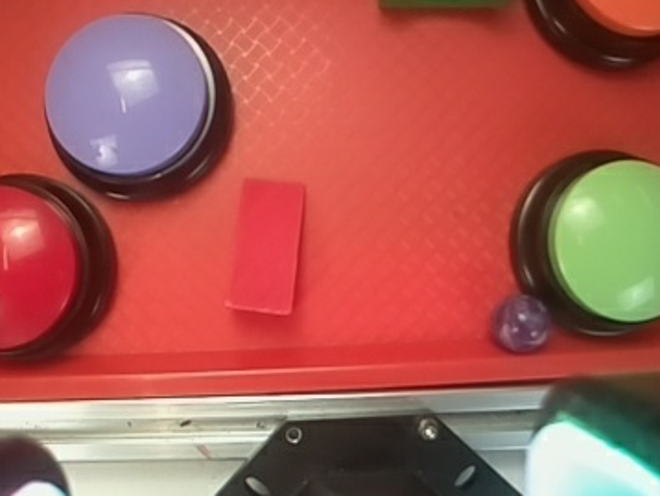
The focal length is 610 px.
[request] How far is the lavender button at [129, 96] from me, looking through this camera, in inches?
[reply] about 10.0 inches
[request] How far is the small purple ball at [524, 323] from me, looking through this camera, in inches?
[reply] about 10.8 inches
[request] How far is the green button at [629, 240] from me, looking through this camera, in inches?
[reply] about 10.1 inches
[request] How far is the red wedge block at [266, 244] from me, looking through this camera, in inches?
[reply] about 10.8 inches
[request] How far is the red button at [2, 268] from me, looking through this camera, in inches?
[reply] about 9.9 inches
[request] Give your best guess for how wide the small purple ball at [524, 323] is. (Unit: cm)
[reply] about 2.5 centimetres
